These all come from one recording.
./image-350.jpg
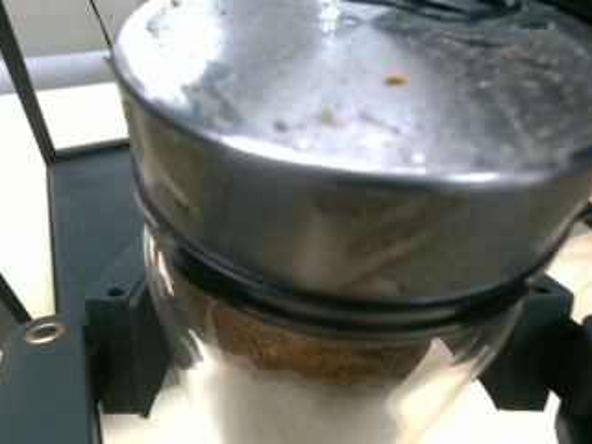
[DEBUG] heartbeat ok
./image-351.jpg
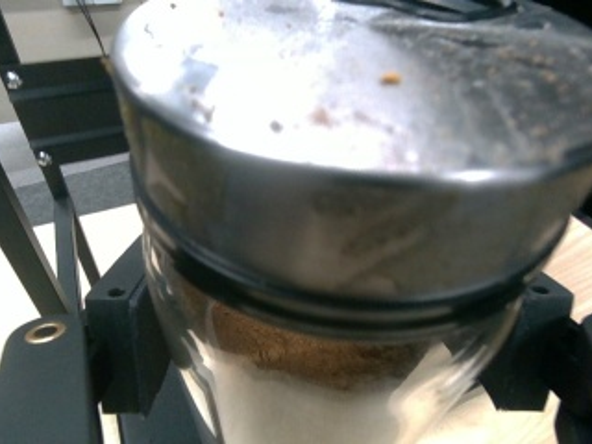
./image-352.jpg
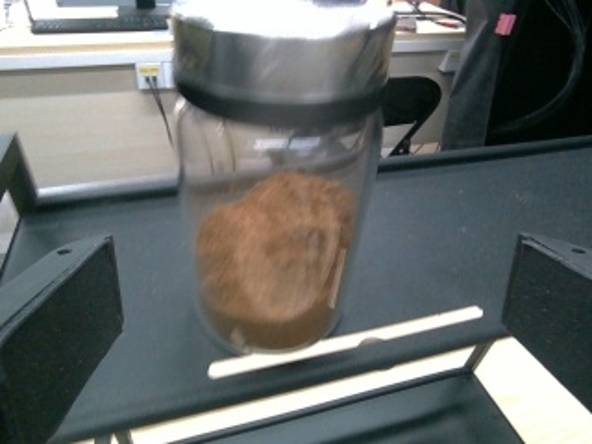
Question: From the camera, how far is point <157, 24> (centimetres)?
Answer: ~157.6cm

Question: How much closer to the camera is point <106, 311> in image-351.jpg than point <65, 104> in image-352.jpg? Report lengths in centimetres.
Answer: 123.2cm

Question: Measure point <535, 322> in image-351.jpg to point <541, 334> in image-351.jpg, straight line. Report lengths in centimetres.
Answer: ~0.3cm

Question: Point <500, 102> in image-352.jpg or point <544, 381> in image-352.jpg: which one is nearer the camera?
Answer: Point <544, 381> in image-352.jpg

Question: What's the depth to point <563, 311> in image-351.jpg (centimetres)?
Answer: ~7.6cm

